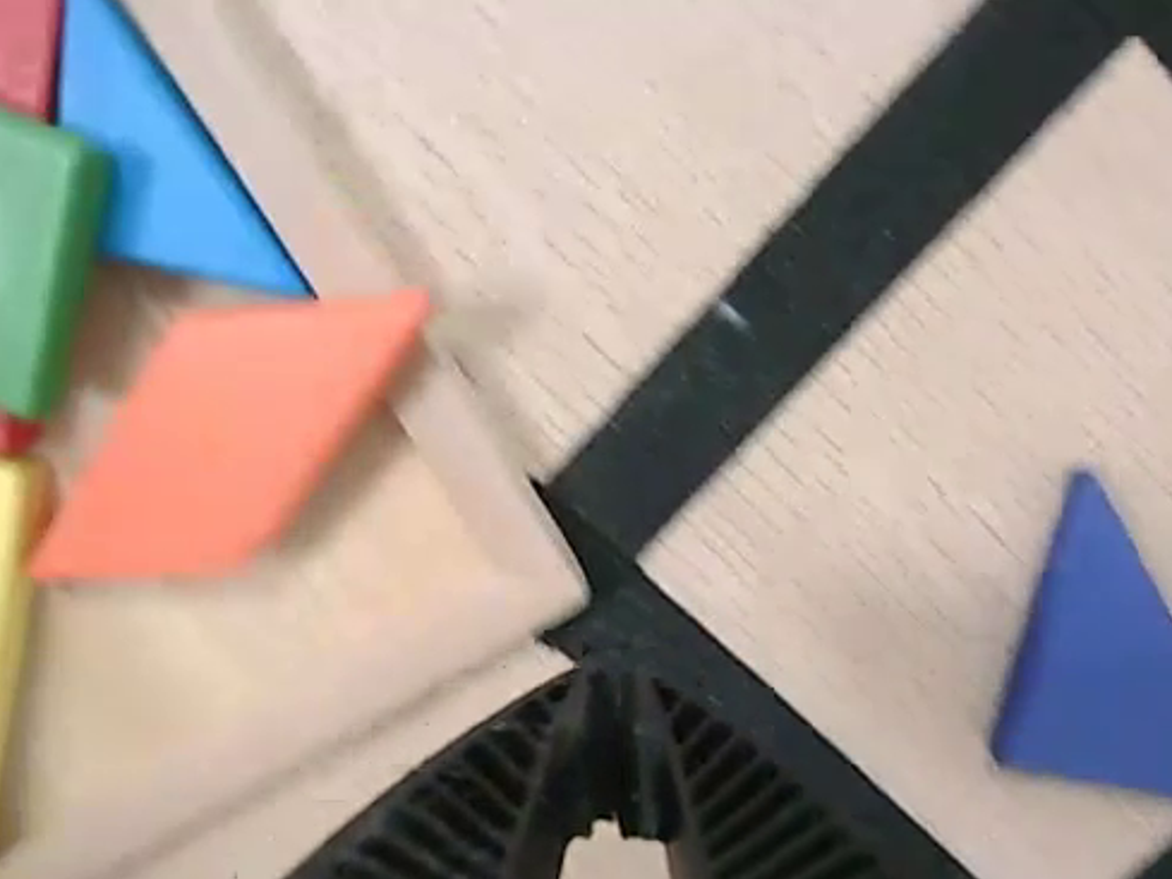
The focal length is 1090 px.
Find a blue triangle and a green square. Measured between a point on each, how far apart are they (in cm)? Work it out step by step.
Blue triangle: pixel (1110, 702), depth ≈ 16.9 cm
Green square: pixel (17, 188), depth ≈ 14.2 cm
Gap in the image plane ≈ 16.9 cm
Depth gap = 16.9 - 14.2 = 2.7 cm
Total distance = √(gap in the image plane² + depth gap²) = √(16.9² + 2.7²) = 17.1 cm
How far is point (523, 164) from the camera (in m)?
0.151
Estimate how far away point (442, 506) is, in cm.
16.4
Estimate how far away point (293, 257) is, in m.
0.153
